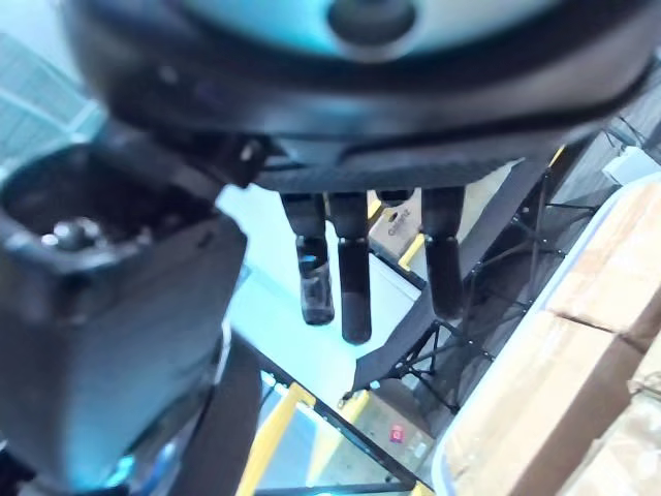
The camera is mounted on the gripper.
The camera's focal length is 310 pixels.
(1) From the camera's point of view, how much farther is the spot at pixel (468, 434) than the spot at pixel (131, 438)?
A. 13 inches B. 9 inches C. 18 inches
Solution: A
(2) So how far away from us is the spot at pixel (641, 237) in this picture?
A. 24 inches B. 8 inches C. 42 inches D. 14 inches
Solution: D
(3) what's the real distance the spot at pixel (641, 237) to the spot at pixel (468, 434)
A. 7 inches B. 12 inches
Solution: B
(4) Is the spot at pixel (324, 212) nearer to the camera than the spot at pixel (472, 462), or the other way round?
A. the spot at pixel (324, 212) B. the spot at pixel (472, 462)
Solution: A
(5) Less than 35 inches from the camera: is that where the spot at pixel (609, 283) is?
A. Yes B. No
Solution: A
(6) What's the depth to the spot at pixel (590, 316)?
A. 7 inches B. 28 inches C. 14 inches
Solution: C
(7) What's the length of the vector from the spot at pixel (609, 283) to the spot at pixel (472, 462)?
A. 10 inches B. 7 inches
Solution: A
